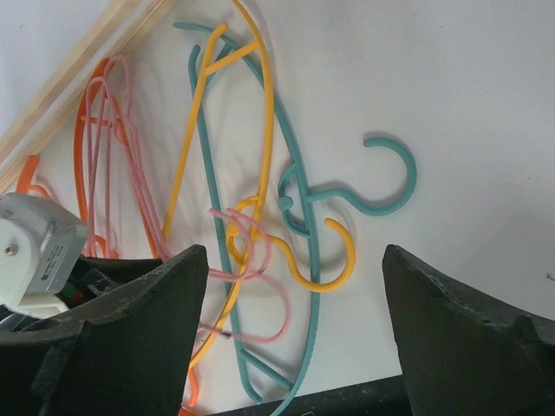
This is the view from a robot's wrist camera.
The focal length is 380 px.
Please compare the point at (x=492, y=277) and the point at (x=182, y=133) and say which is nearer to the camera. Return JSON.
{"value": "point at (x=492, y=277)"}
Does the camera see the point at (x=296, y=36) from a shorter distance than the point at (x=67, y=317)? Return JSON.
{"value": false}
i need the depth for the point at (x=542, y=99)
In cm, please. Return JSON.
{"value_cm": 22.7}
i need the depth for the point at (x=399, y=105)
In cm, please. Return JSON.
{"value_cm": 27.1}
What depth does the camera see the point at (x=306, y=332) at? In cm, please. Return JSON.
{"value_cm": 31.1}
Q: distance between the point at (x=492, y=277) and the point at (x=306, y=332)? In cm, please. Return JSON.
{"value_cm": 15.0}
